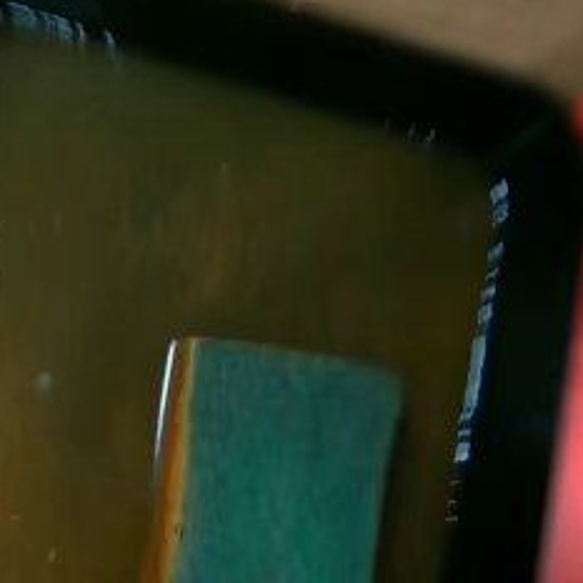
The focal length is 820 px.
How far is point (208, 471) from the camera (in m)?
0.190
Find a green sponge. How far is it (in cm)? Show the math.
Position in the image: (278, 421)
Edges: (156, 533), (374, 559)
Apparent size = √((374 - 156)² + (559 - 533)²) = 220 px
Physical size ≈ 5.3 cm
Distance = focal length · physical size / apparent size = 820 · 5.3 / 220 = 19.8 cm
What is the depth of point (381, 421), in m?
0.200
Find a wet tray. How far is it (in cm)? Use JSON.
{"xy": [141, 163], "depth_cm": 22.4}
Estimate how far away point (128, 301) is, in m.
0.219
